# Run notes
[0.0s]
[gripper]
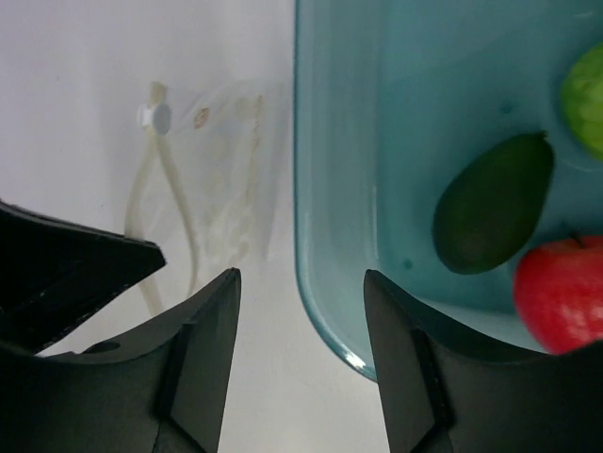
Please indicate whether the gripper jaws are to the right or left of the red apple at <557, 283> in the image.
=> Left.
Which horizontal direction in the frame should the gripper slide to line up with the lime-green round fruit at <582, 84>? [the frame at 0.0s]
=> Right.
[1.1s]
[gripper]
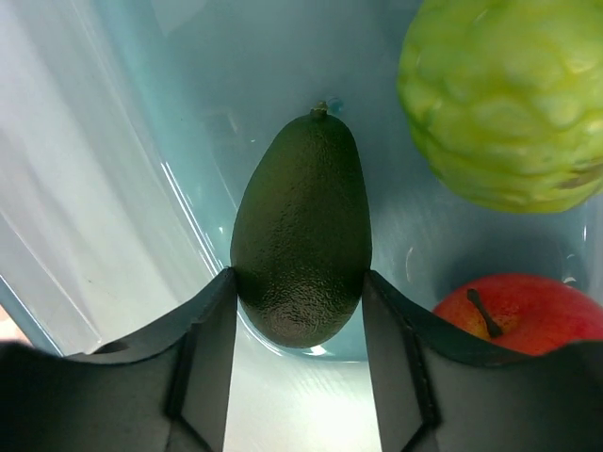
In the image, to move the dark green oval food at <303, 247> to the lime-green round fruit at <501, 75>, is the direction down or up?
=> Up.
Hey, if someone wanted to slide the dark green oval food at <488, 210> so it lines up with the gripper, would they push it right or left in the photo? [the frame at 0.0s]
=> Left.
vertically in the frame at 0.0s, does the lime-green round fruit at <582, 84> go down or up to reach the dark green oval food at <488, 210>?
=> Down.
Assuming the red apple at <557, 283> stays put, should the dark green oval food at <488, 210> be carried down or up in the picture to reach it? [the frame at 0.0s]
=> Down.
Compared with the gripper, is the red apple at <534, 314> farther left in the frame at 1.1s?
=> No.
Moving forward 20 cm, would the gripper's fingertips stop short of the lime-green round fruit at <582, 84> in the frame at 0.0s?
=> No.
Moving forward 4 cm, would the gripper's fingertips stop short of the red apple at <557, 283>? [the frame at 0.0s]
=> No.
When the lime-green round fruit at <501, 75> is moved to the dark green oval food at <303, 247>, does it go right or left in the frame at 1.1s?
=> Left.
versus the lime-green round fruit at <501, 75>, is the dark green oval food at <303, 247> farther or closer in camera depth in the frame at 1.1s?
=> Farther.
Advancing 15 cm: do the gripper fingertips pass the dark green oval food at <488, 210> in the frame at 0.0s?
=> Yes.
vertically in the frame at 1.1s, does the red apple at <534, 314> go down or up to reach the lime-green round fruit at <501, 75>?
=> Up.
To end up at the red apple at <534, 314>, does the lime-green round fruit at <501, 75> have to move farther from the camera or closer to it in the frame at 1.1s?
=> Farther.
